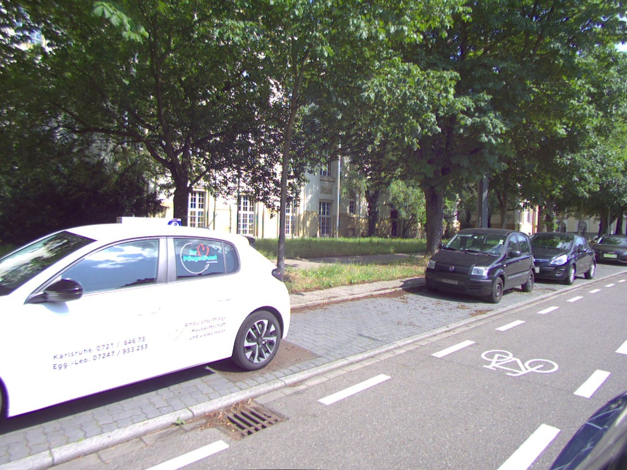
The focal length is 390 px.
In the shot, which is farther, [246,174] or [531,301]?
[246,174]

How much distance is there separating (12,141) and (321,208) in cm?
2679

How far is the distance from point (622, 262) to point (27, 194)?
27.4 m

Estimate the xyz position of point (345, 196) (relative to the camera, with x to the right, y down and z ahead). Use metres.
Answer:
(2.92, -3.54, 36.92)

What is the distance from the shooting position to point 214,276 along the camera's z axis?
370cm

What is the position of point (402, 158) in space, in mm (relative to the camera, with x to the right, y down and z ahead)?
(3860, -3207, 17226)

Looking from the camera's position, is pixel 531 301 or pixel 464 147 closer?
pixel 531 301

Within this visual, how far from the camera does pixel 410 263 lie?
46.3 ft

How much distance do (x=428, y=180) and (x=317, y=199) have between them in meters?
20.5

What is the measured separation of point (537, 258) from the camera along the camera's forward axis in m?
11.8

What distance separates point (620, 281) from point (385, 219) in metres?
31.3

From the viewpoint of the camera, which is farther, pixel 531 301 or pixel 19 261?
pixel 531 301

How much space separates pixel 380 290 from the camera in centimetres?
864

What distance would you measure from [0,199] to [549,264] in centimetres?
1989

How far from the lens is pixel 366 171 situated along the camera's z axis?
1706 centimetres

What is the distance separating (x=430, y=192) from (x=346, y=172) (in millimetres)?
17934

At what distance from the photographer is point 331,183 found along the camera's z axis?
118 feet

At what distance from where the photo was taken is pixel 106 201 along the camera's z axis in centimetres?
1743

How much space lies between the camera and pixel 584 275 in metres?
14.2

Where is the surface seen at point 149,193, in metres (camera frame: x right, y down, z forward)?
(-8.50, -2.08, 19.57)

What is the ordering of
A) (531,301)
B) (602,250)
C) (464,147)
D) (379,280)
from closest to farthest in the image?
(531,301)
(379,280)
(464,147)
(602,250)

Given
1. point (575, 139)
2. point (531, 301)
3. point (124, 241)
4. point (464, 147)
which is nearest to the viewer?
point (124, 241)

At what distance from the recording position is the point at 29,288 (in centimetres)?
263
